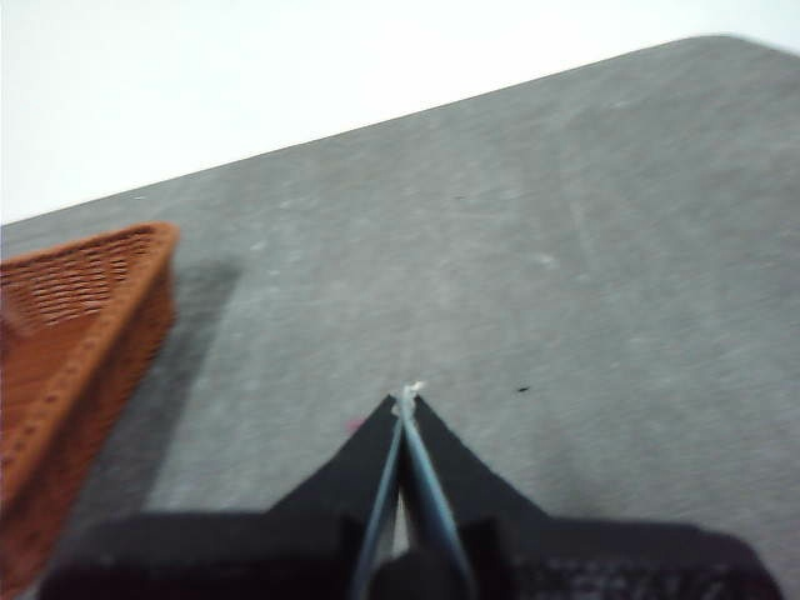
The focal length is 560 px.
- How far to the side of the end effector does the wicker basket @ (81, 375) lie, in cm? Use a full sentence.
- Relative to the jaws, the side-to-side position of the wicker basket @ (81, 375) is 17 cm to the left.
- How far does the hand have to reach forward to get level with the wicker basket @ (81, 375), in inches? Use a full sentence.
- To be level with the wicker basket @ (81, 375), the gripper must still advance 6 in.
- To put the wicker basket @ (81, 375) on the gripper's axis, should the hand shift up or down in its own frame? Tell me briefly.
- Move the gripper down.
